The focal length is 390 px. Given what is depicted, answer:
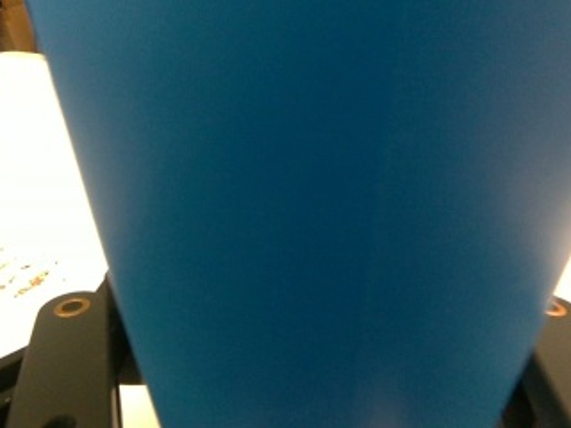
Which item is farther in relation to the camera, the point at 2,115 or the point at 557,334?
the point at 2,115

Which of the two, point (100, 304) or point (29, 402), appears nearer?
point (29, 402)

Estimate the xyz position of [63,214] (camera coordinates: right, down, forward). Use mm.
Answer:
(-117, 0, 194)

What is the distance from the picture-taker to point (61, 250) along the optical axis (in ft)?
0.562

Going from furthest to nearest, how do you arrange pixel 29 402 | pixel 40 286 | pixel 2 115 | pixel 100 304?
pixel 2 115 > pixel 40 286 > pixel 100 304 > pixel 29 402

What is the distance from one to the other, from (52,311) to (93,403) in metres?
0.027

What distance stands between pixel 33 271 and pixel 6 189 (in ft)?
0.290

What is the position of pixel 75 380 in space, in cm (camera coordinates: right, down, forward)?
(-3.3, 2.6, 5.8)

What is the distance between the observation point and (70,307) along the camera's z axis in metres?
0.076

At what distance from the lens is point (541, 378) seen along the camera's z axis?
6.6 centimetres

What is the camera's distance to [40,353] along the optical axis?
6.3cm

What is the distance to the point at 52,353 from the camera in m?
0.063

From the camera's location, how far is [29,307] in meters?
0.144

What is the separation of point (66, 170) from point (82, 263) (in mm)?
98

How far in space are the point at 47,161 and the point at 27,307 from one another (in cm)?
13.7

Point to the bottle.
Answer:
(318, 179)

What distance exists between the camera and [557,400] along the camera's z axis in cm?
6.2

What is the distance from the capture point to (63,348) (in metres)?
0.064
